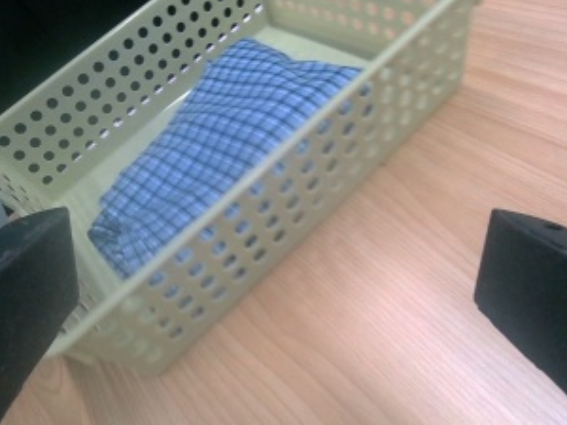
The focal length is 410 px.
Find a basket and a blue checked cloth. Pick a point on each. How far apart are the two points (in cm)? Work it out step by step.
Basket: pixel (48, 155), depth ≈ 32.9 cm
Blue checked cloth: pixel (259, 93), depth ≈ 26.0 cm
Difference in the image plane ≈ 16.9 cm
Depth difference = 32.9 - 26.0 = 6.9 cm
Straight-line distance = sqrt(difference in the image plane^2 + depth difference^2) = sqrt(16.9^2 + 6.9^2) = 18.3 cm
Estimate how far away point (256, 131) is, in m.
0.237
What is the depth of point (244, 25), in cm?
37.3
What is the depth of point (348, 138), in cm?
21.3
